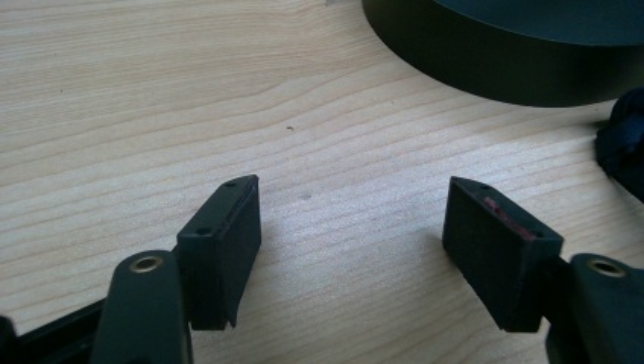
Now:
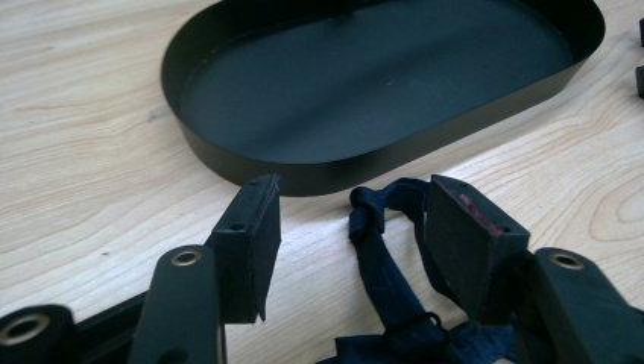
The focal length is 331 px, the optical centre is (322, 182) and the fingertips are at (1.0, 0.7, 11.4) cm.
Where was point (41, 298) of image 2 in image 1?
[222, 161]
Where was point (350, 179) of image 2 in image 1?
[593, 95]
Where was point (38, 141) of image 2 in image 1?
[209, 10]
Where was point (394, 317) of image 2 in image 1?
out of view
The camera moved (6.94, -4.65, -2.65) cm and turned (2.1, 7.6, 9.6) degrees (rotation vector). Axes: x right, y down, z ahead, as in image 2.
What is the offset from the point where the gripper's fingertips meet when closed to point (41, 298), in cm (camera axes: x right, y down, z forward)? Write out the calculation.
Match in image 1: (222, 161)
Lens distortion: small
Corrected for the turn = (222, 161) rotated by (-2.1, -7.6, -9.6) degrees = (171, 194)
Parallax in x = 171 - 41 = 130 px
Pixels from centre = 171 - 322 = -151 px
Depth = (focal length * move right - pixels from centre * move ahead) / parallax = (331 * 6.94 - (-151) * (-2.65)) / 130 = (2297.14 - 400.15) / 130 = 1896.99 / 130 = 14.6 cm
Right of the camera = (x - centre x) * depth / focal length = (41 - 322) * 14.6 / 331 = -12.4 cm
Down from the camera = (y - centre y) * depth / focal length = (298 - 182) * 14.6 / 331 = 5.1 cm
From the fingertips = (right, down, depth) - fingertips = (-12.4, 5.1, 14.6) - (1.0, 0.7, 11.4) = (-13.4, 4.4, 3.2) cm
Between the fingers? no
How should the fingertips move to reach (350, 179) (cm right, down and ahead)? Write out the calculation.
Match in image 1: (593, 95)
Lens distortion: small
Corrected for the turn = (593, 95) rotated by (-2.1, -7.6, -9.6) degrees = (509, 79)
Parallax in x = 509 - 350 = 159 px
Pixels from centre = 509 - 322 = 187 px
Depth = (focal length * move right - pixels from centre * move ahead) / parallax = (331 * 6.94 - 187 * (-2.65)) / 159 = (2297.14 - (-495.55)) / 159 = 2792.69 / 159 = 17.6 cm
Right of the camera = (x - centre x) * depth / focal length = (350 - 322) * 17.6 / 331 = 1.5 cm
Down from the camera = (y - centre y) * depth / focal length = (179 - 182) * 17.6 / 331 = -0.2 cm
From the fingertips = (right, down, depth) - fingertips = (1.5, -0.2, 17.6) - (1.0, 0.7, 11.4) = (0.5, -0.9, 6.2) cm
Between the fingers? no
